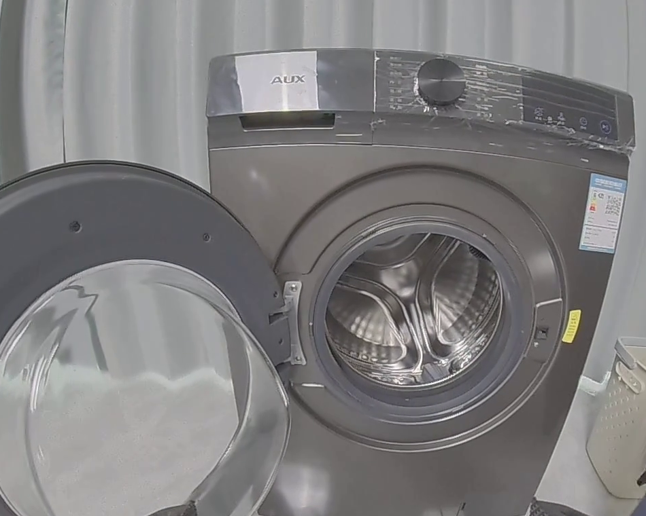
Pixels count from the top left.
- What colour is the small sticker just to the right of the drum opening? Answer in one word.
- Yellow
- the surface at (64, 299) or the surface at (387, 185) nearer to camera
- Going with the surface at (64, 299).
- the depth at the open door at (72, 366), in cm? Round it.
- Depth: 25 cm.
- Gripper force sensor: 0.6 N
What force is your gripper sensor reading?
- My gripper force sensor is reading 0.6 N.
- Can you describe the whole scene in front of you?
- A dark grey front-loading washing machine stands in front of a pale curtain, with its round door swung open to the left and its metal drum visible. The top panel has a logo, a round knob and some controls, and there are labels stuck on the right side of the front. A light-coloured basket with holes sits on the floor at the right.
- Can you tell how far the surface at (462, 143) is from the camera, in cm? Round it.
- The depth is 43 cm.
